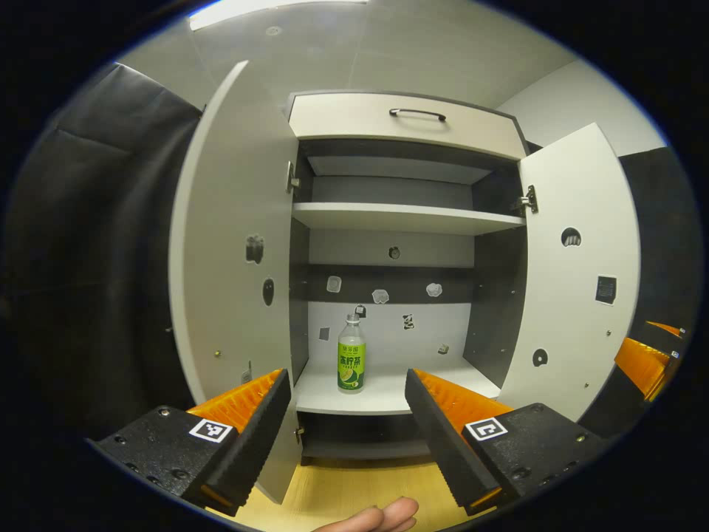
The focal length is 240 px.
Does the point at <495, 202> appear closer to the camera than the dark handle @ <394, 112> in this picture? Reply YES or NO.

NO

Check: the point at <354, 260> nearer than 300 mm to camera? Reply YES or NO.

NO

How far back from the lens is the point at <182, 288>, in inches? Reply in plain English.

The point at <182, 288> sits 4.9 in from the camera.

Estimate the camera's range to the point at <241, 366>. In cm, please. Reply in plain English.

The point at <241, 366> has a depth from the camera of 19.8 cm.

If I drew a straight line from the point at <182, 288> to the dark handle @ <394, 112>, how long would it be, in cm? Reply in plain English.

The segment joining the point at <182, 288> and the dark handle @ <394, 112> has a length of 46.5 cm.

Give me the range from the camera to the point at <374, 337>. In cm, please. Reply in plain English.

The point at <374, 337> sits 63.4 cm from the camera.

